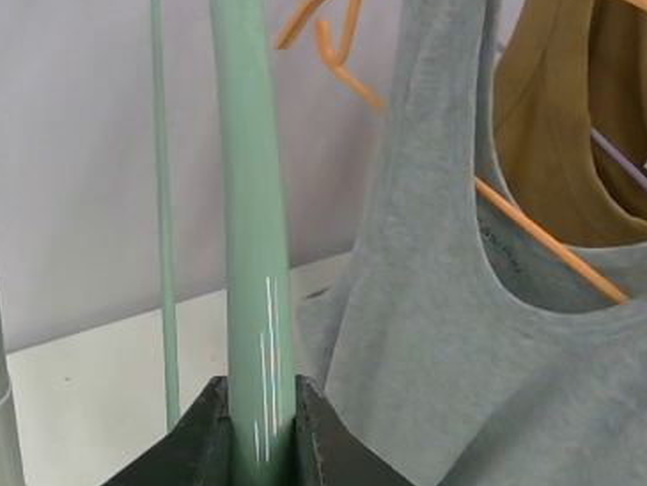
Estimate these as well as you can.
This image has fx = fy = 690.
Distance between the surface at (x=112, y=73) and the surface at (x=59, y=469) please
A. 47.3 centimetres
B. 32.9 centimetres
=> B
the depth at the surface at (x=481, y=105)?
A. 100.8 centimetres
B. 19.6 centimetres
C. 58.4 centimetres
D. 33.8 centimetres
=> D
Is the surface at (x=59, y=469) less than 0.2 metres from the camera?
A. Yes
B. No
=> B
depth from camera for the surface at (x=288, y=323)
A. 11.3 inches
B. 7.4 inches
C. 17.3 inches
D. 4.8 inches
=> D
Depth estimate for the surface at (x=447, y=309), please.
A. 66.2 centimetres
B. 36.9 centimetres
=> B
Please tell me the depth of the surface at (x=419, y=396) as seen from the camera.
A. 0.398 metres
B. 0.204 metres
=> A
